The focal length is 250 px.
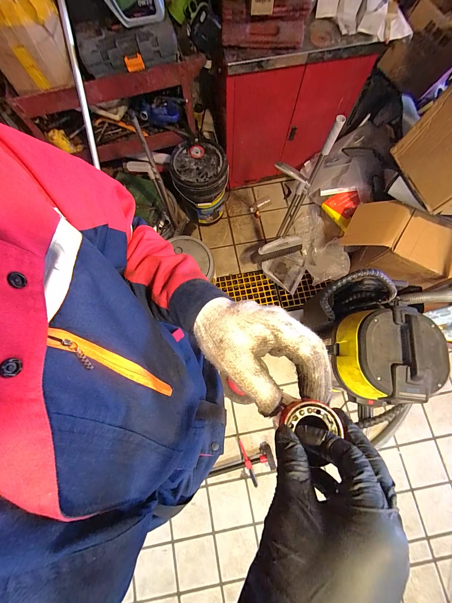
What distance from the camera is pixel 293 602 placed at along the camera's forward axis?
13.2 centimetres

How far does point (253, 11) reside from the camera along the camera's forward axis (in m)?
0.967

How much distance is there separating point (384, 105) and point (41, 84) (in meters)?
1.718

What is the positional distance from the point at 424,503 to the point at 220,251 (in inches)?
73.88

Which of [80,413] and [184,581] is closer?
[80,413]

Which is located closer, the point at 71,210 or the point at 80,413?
the point at 80,413

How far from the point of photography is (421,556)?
4.145ft

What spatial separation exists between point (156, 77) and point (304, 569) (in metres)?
1.515

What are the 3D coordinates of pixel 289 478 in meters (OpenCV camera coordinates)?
(0.046, 0.127, 0.179)

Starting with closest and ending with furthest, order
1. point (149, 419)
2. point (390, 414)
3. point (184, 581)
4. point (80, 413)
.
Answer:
point (80, 413) → point (149, 419) → point (390, 414) → point (184, 581)

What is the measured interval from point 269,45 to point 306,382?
139.3 centimetres

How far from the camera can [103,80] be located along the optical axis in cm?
107.6

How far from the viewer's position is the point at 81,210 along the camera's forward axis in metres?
0.251

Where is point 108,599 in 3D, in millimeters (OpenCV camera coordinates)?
(-93, 235, 196)

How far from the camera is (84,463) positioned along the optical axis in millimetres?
196

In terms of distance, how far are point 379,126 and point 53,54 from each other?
1687 mm

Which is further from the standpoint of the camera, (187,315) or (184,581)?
(184,581)

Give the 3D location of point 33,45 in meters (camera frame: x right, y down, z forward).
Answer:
(-0.715, -0.948, 0.921)

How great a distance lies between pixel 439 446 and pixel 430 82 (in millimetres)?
1911

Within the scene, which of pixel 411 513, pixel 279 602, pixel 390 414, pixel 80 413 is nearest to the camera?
pixel 279 602

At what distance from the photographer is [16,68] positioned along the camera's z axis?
3.114 feet

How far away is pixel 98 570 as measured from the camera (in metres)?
0.188

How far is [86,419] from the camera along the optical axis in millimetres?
203
